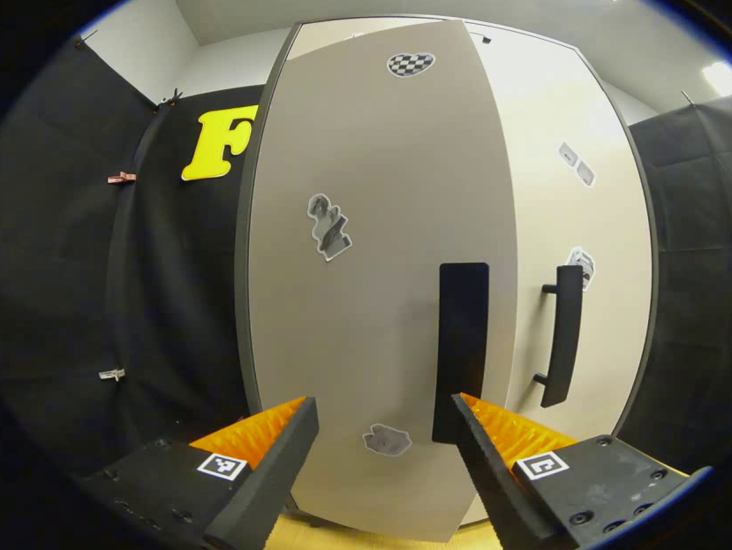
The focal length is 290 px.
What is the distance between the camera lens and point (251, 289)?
29.1 centimetres

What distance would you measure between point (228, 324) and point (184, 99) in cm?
99.3

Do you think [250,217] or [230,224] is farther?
[230,224]

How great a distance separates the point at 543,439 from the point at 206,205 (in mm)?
947

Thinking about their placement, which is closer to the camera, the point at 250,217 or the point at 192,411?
the point at 250,217

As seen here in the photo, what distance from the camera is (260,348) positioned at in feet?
0.939

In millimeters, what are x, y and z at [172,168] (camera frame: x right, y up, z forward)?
(-667, 401, 733)

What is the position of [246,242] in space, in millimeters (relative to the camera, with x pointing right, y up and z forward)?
(-132, 40, 292)

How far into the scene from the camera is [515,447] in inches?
3.11

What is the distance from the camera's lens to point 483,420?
0.108 m

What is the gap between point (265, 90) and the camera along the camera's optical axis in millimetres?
299

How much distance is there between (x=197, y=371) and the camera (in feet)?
2.470

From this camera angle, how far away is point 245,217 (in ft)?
0.964

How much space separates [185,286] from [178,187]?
367 mm

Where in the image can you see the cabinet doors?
(384,236)

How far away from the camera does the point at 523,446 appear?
7.9 cm

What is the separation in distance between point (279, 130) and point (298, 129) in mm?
32

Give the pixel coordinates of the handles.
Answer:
(562, 334)
